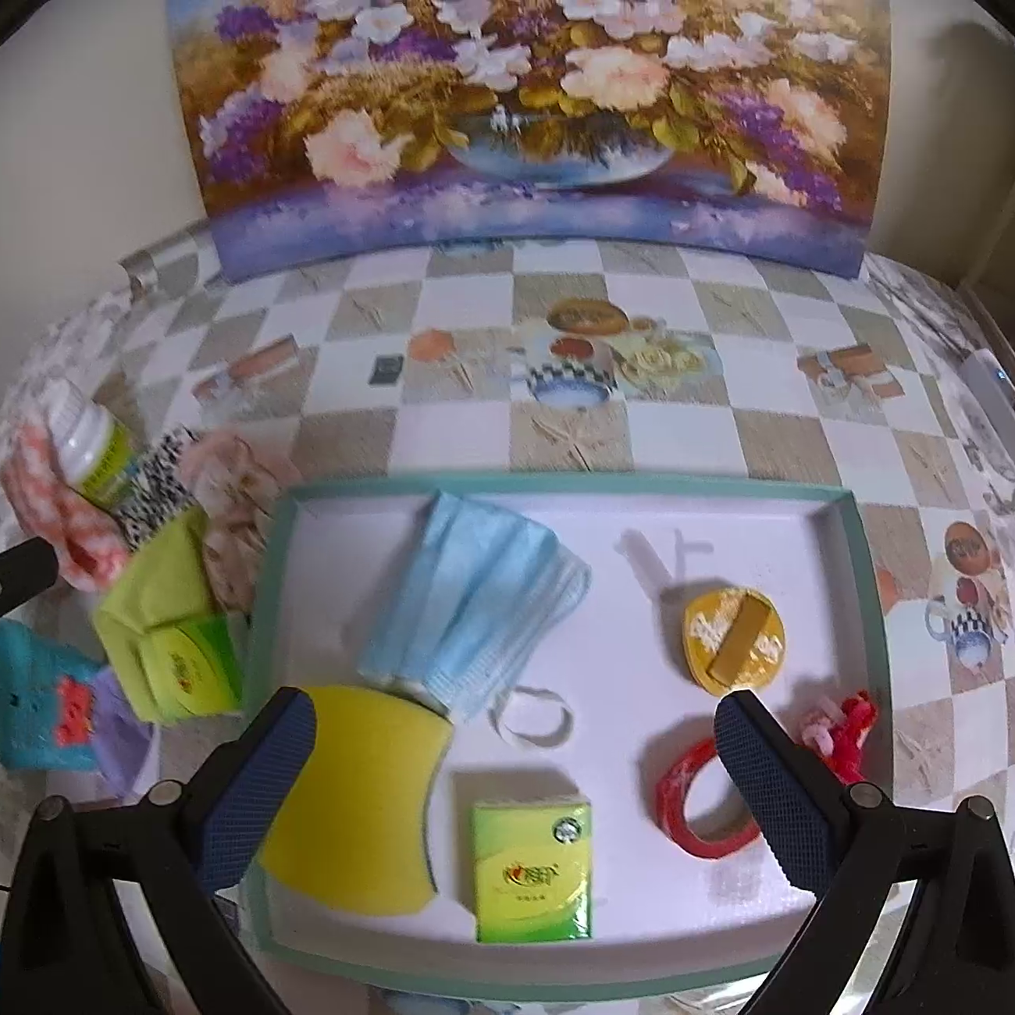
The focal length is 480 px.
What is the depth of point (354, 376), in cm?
27.9
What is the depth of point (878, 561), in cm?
21.5
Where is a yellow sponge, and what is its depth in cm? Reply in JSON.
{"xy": [343, 840], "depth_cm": 15.5}
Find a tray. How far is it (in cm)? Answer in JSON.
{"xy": [678, 921], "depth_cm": 15.9}
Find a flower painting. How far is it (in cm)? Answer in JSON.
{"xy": [686, 167], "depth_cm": 26.0}
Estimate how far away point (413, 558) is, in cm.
20.4
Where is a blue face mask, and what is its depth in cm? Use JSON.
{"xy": [491, 579], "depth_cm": 19.9}
